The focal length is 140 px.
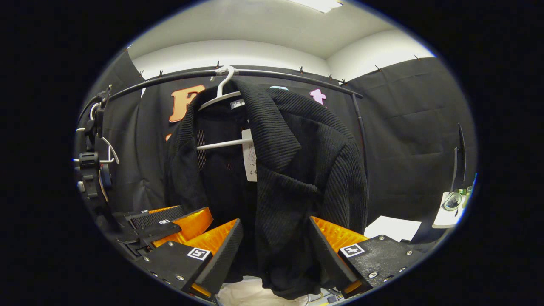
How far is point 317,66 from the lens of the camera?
6.921 feet

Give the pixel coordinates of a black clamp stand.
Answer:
(91,170)

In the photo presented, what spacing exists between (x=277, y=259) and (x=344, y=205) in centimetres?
13.5

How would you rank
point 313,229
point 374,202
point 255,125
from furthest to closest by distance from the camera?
1. point 374,202
2. point 255,125
3. point 313,229

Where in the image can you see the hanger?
(219, 95)

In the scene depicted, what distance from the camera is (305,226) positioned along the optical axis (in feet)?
0.47

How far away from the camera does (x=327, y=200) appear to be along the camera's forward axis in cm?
13.5

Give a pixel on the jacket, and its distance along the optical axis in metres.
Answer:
(289,170), 0.160 metres

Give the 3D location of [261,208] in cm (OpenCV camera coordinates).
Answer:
(-1.3, 7.2, 15.1)

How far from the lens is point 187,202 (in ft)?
0.69

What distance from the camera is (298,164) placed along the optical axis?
16.8 centimetres

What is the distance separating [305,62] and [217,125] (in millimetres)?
2762

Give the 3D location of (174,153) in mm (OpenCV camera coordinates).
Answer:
(-206, -6, 232)

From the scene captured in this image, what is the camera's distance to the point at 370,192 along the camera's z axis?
3.796 feet

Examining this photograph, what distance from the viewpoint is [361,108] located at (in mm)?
1277

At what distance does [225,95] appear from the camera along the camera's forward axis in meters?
0.23

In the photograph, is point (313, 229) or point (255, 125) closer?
point (313, 229)

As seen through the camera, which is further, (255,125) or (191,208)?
(191,208)

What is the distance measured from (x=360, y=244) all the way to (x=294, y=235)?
97mm

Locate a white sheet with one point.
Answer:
(393, 227)

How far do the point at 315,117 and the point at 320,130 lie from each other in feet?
0.08
